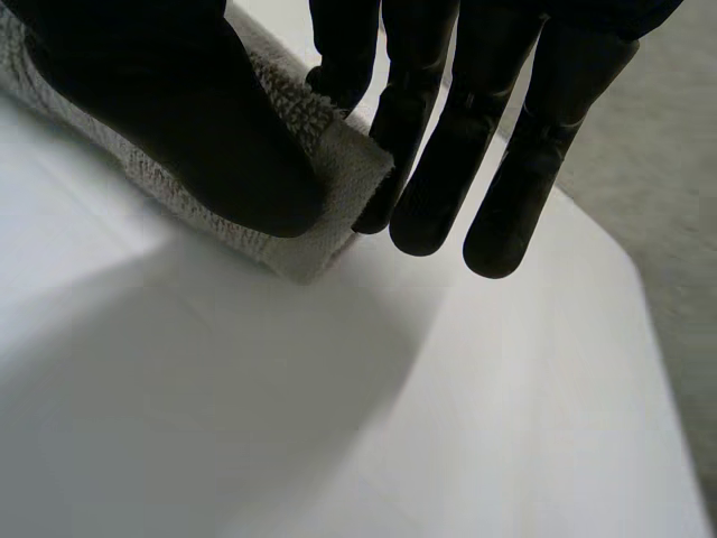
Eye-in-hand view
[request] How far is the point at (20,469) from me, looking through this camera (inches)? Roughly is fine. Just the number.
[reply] 4
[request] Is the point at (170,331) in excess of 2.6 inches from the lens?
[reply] yes
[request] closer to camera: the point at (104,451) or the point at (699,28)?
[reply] point at (104,451)
